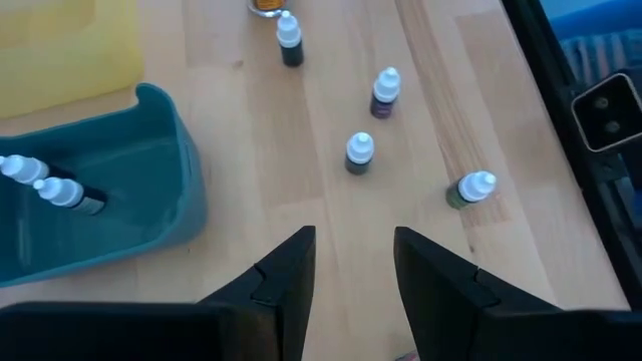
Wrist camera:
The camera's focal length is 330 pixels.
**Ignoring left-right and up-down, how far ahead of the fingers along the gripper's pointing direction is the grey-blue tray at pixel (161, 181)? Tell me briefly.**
Around 13.4 centimetres forward.

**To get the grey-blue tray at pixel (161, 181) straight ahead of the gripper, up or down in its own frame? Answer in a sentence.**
You'd move down.

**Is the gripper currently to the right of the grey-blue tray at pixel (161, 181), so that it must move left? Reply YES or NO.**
YES.

